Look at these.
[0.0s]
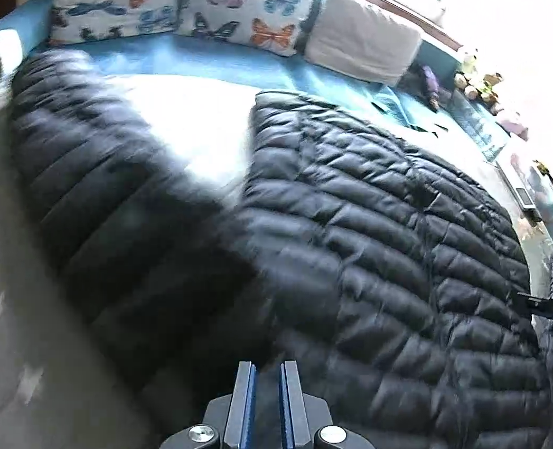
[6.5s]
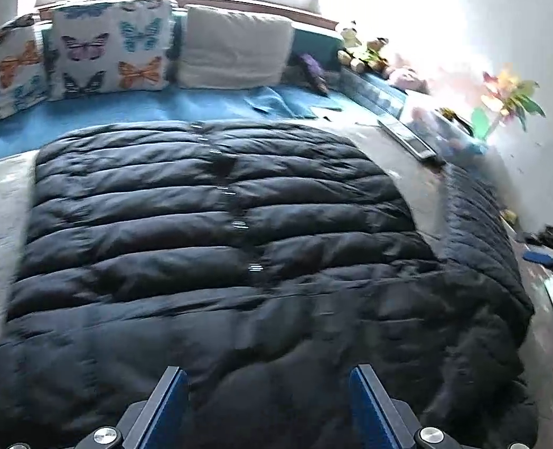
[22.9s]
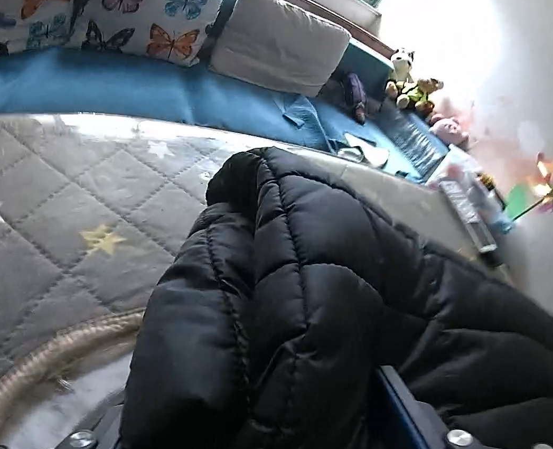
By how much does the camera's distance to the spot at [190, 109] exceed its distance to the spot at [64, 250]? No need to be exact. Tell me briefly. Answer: It's 96 centimetres deeper.
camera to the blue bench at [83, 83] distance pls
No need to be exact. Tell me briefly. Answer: Depth: 97 centimetres.
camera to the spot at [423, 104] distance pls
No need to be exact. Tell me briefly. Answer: About 178 centimetres.
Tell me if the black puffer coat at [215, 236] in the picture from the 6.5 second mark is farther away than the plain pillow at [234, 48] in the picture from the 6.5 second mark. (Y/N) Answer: N
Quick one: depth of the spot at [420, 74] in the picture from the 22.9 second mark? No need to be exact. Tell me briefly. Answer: Around 195 centimetres.
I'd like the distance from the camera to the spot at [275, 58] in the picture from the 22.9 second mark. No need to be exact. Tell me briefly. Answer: Depth: 150 centimetres.
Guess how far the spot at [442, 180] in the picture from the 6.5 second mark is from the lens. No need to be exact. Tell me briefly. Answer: 68 centimetres, roughly.
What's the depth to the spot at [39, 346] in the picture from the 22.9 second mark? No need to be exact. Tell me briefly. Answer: 10 centimetres.
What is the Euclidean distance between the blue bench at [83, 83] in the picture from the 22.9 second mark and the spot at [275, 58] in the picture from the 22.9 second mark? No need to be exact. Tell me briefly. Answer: Around 92 centimetres, point to point.
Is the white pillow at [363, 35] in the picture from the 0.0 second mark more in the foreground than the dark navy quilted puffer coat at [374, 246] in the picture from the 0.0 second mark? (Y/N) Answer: N
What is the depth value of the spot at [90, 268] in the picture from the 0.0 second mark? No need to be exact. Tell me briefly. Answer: The depth is 20 centimetres.
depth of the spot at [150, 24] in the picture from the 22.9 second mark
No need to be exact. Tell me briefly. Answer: Looks like 121 centimetres.
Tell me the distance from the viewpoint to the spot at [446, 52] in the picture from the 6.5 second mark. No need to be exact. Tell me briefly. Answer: Maybe 161 centimetres.
